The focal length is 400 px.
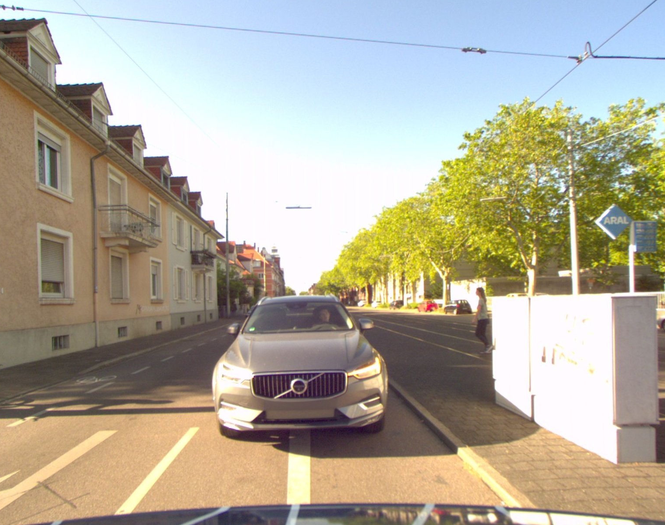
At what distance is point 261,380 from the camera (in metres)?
3.71

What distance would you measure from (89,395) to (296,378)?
568 cm

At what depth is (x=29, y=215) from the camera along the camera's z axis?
10.2m

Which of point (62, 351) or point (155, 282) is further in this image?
point (155, 282)

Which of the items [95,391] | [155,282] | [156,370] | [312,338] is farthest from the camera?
[155,282]

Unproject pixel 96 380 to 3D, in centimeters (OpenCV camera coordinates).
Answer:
(-564, 278, 865)

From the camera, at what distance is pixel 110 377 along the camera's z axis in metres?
9.03

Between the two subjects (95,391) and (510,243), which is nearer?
(95,391)

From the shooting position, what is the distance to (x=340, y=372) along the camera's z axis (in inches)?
155

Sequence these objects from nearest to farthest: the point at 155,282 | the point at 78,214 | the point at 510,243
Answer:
the point at 78,214 → the point at 155,282 → the point at 510,243

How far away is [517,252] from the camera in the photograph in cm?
3646

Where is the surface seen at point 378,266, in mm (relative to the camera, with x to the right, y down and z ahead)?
(7496, 918, 71793)

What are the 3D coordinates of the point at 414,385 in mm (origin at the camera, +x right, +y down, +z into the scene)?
(1434, 2243, 7135)

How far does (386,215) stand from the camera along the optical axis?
6071cm

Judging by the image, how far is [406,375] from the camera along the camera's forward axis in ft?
26.4

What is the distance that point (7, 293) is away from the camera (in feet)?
29.8

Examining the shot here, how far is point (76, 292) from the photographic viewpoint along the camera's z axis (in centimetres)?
1210

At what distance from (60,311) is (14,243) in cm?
257

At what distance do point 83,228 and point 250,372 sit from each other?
1199cm

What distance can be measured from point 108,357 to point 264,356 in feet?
31.8

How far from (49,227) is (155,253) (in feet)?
27.5

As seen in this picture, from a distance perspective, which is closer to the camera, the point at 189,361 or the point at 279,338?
the point at 279,338

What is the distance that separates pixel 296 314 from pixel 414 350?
7.12 m
